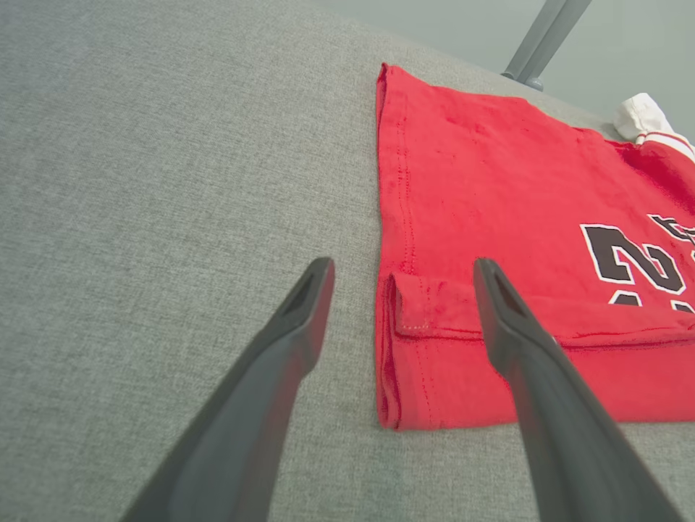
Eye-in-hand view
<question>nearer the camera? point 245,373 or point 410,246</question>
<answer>point 245,373</answer>
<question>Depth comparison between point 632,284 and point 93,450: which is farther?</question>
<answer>point 632,284</answer>
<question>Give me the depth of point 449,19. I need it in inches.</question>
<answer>approximately 20.2 inches</answer>
